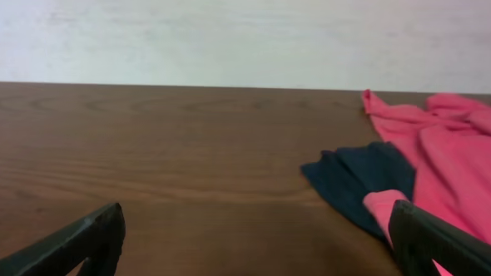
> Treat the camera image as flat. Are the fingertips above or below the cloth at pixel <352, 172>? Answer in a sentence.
The fingertips appear below the cloth at pixel <352, 172> in the camera image.
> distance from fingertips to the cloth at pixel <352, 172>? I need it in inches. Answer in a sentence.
Right now, the cloth at pixel <352, 172> is 11.3 in from the gripper tips.
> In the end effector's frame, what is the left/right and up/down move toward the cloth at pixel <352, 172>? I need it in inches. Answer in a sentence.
To center the cloth at pixel <352, 172> on the tool axis, the gripper moves 5.0 in right and 5.2 in down.
